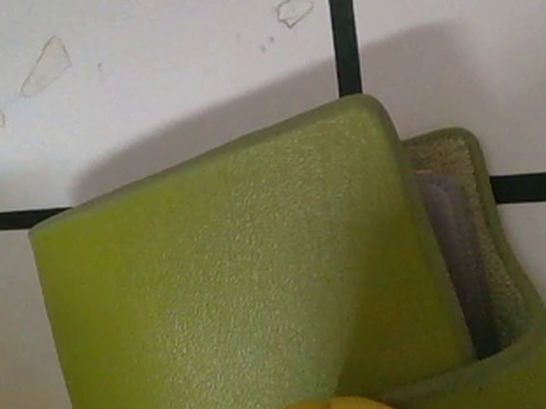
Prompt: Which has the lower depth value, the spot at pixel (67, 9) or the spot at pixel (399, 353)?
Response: The spot at pixel (399, 353).

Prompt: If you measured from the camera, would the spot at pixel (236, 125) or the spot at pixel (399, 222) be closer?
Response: The spot at pixel (399, 222).

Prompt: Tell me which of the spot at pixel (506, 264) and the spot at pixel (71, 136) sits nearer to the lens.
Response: The spot at pixel (506, 264).

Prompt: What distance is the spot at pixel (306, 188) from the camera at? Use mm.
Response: 90 mm.

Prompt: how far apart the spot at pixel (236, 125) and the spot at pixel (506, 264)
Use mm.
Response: 45 mm.

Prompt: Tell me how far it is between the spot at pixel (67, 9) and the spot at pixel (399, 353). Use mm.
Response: 82 mm.

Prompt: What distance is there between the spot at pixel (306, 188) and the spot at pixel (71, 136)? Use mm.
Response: 55 mm.

